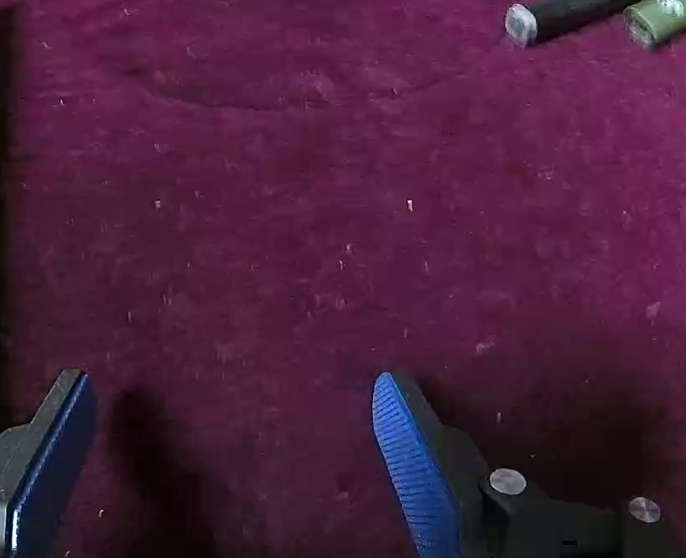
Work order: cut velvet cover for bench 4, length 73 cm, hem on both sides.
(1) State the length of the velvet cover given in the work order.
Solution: The velvet cover is to be cut to a length of 73 cm.
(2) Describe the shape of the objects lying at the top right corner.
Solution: Cylindrical, like rods
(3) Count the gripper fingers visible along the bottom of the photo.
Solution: Two fingers
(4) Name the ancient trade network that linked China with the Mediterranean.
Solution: The Silk Road
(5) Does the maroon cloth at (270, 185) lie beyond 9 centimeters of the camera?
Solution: yes
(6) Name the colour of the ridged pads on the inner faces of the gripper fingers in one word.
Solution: Blue
